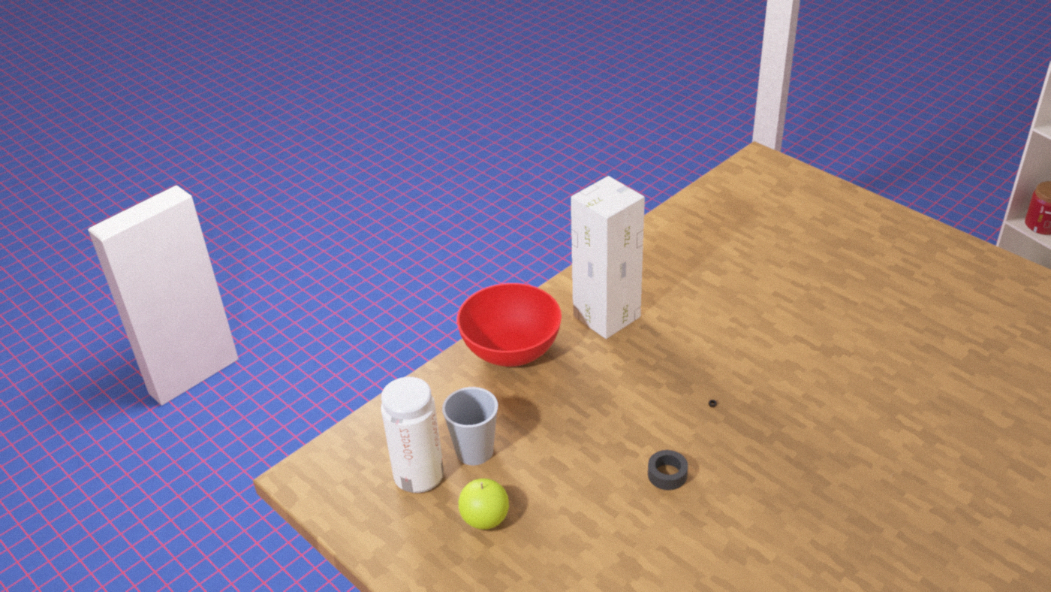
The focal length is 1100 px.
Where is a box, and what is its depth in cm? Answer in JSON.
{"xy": [607, 255], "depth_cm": 146.4}
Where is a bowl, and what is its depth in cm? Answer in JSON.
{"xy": [509, 323], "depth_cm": 158.1}
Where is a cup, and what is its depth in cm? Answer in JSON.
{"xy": [471, 412], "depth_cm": 140.2}
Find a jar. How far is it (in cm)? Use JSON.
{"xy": [412, 434], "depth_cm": 128.7}
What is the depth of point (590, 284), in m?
1.526
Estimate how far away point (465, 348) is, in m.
1.557
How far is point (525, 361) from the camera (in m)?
1.488
